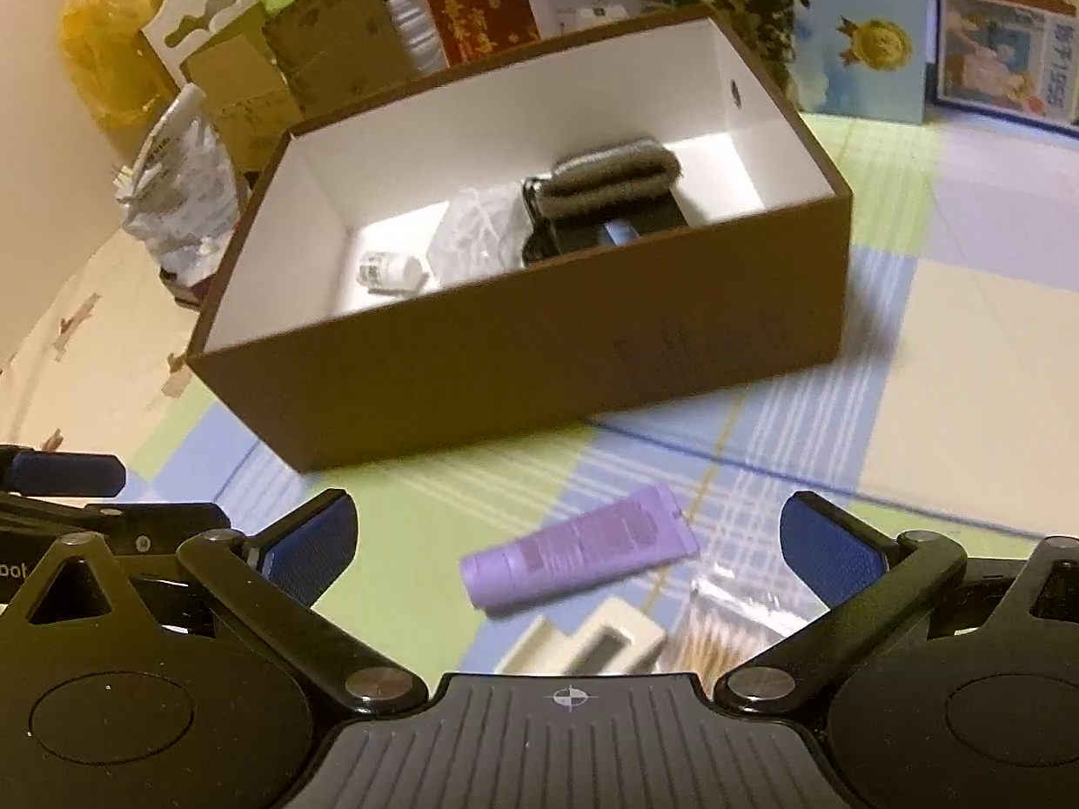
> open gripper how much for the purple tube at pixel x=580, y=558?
Looks like 4 centimeters.
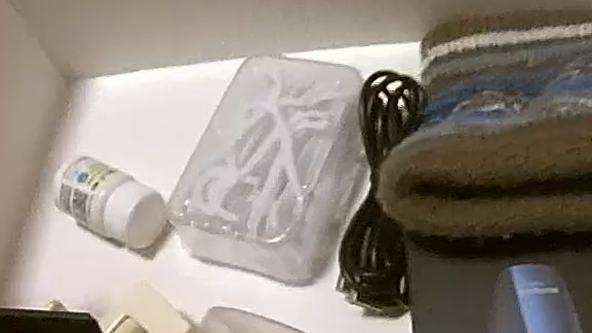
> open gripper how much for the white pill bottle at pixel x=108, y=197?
Looks like 3 centimeters.
